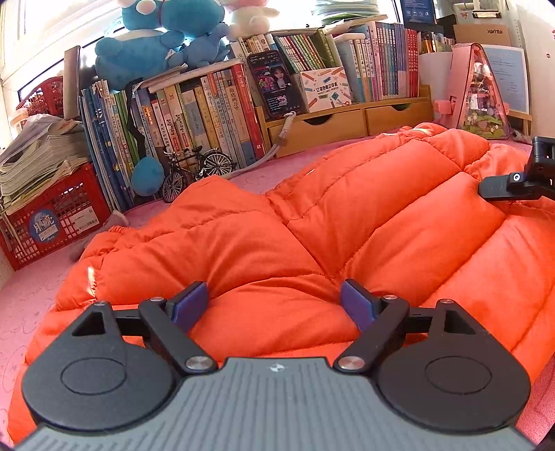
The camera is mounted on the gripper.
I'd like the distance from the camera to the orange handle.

I don't see the orange handle anywhere in the frame.

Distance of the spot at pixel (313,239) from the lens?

around 177 millimeters

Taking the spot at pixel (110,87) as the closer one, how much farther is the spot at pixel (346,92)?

around 125 millimeters

